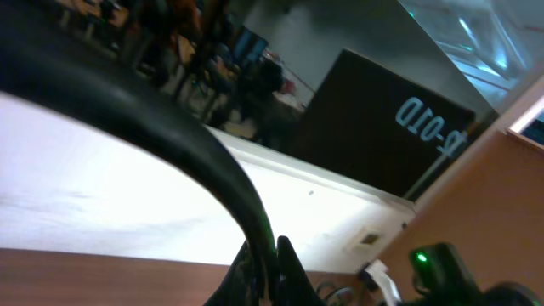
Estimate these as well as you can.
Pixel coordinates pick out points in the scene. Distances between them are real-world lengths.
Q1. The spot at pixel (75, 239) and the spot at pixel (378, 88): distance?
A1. 81.2 centimeters

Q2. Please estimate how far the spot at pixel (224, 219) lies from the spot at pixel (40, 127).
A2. 43.8 centimeters

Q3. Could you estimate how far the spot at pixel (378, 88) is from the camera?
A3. 72.7 centimeters

